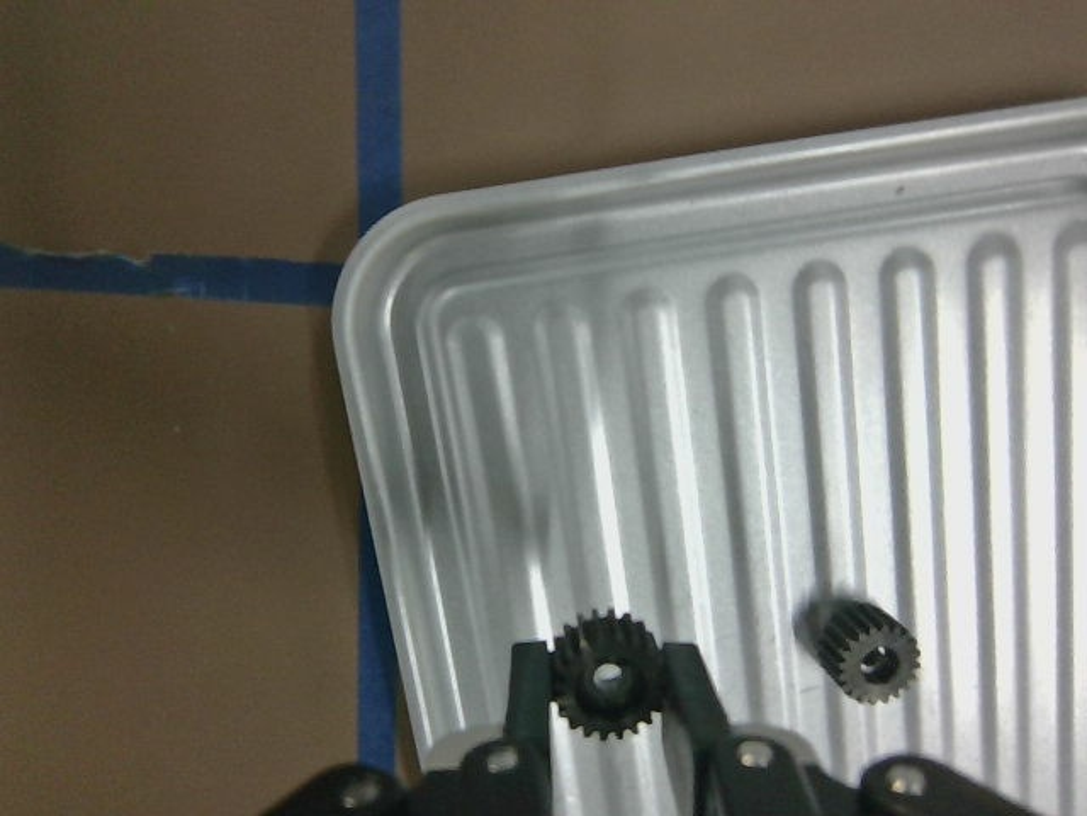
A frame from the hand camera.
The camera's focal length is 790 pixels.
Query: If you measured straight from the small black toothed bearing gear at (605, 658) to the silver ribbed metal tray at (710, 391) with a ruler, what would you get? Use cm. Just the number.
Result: 7
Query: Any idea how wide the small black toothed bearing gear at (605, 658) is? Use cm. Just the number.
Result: 2
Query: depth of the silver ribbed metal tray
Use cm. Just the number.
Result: 19
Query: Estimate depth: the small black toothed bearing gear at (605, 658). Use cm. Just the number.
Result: 15
